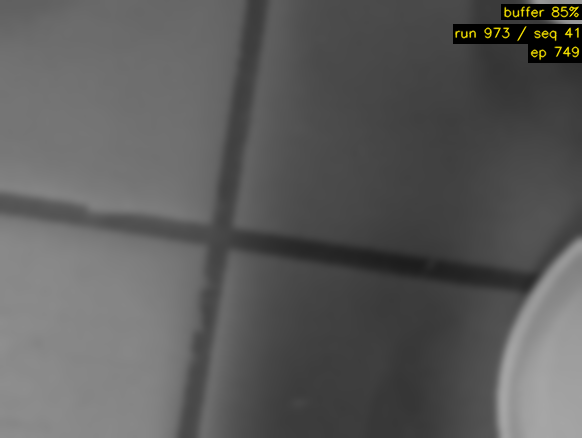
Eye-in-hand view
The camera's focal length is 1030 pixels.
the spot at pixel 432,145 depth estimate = 0.498 meters
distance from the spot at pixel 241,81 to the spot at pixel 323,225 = 0.078 meters
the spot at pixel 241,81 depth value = 0.489 meters
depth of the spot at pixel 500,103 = 0.500 meters
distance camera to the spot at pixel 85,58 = 0.483 meters
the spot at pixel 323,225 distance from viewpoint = 0.496 meters
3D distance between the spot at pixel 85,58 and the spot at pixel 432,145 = 0.168 meters
